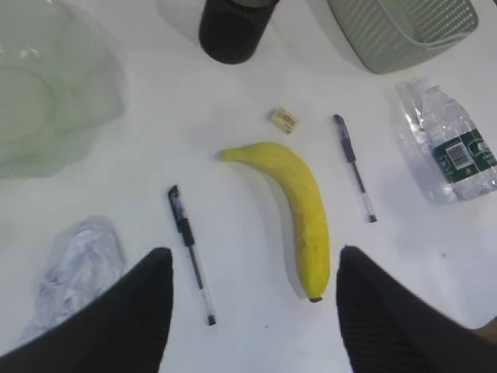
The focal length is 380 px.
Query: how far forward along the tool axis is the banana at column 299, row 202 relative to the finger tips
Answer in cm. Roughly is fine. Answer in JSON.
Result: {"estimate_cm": 29}
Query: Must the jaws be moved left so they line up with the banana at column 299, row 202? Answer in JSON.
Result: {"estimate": false}
